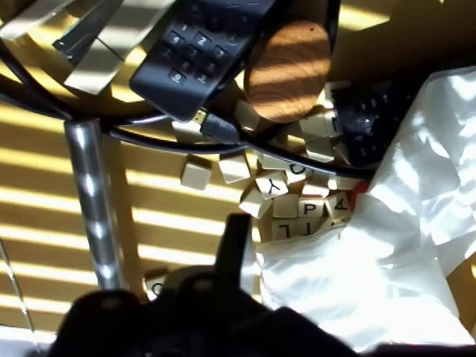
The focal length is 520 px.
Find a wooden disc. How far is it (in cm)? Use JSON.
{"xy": [289, 68], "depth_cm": 33.3}
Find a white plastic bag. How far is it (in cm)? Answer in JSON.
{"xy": [355, 275], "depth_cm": 39.8}
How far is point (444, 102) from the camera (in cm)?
35.1
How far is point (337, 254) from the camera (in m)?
0.386
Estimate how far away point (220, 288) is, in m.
0.113
